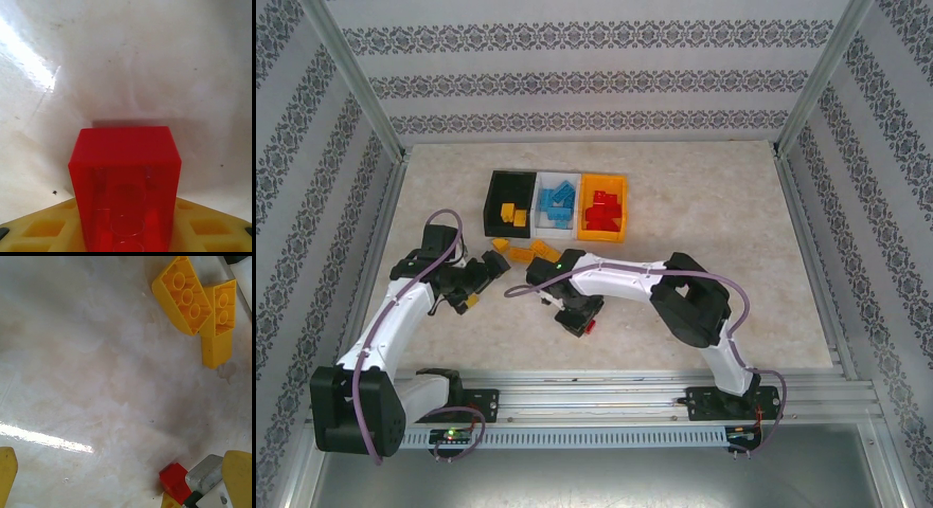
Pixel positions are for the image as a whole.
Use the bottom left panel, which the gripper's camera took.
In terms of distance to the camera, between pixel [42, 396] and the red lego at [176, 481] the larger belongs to the red lego at [176, 481].
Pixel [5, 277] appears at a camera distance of 12 centimetres.
